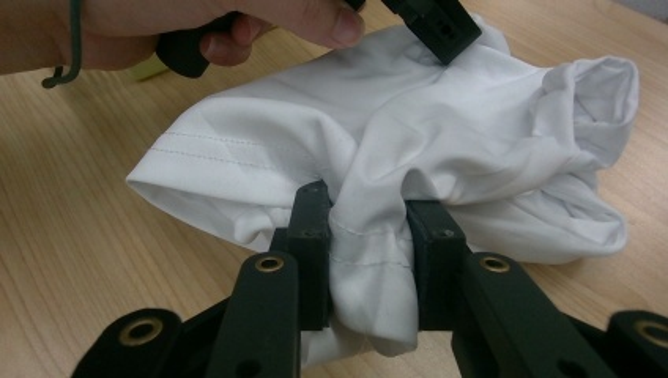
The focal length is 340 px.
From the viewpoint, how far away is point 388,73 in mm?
140

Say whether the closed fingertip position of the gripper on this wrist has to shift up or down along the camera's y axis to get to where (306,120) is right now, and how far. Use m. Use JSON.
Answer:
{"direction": "up", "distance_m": 0.027}

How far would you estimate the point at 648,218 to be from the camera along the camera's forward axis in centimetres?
17.9

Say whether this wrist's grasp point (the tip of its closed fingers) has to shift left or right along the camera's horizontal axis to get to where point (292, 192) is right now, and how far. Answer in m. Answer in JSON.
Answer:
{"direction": "left", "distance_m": 0.021}

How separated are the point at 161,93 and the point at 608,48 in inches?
12.99

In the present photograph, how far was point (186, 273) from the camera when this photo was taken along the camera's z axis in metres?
0.157

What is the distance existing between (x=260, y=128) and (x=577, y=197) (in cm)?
12.2

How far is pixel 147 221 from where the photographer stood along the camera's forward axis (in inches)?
6.71

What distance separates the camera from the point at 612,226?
133mm

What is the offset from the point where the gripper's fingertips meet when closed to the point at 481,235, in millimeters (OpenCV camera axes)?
(45, 10, 12)

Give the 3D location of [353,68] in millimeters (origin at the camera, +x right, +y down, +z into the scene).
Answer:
(9, -51, 144)

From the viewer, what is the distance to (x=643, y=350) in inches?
2.02

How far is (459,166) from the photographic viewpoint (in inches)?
3.72

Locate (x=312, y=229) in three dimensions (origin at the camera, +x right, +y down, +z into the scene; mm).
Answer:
(-5, 9, 77)

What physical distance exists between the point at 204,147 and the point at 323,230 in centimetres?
5.8

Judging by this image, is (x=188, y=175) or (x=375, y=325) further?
(x=188, y=175)

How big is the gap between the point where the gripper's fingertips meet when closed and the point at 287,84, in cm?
5.8

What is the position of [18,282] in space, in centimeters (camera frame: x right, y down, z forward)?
(-14.1, 4.2, 15.2)

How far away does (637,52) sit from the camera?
0.260m

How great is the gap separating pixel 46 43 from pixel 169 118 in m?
0.079

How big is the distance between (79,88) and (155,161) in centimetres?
16.6

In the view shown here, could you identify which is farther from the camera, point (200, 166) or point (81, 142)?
point (81, 142)

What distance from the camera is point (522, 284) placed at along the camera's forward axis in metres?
0.064

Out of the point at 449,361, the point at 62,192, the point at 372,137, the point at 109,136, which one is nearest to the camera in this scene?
the point at 372,137

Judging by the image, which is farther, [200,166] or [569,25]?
[569,25]

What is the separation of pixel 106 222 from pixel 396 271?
0.156 meters

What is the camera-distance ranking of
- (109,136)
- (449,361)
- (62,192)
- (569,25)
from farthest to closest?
(569,25) > (109,136) > (62,192) > (449,361)
